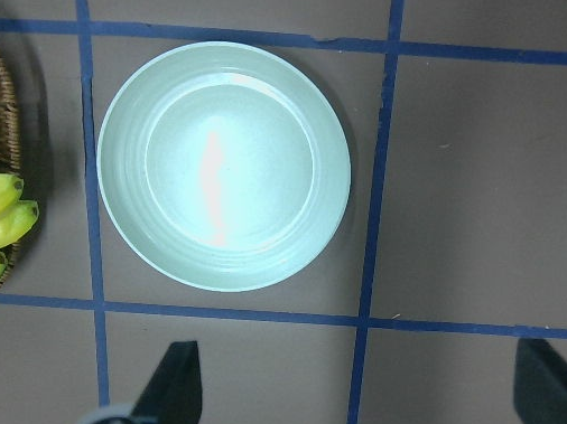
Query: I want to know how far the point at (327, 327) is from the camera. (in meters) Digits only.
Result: 0.471
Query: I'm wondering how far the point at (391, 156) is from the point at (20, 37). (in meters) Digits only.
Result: 0.304
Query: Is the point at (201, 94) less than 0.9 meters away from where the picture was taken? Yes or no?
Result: Yes
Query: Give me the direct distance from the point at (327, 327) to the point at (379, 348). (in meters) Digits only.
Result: 0.052
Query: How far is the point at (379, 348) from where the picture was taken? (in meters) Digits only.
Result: 0.473
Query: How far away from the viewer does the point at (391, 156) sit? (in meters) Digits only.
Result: 0.425
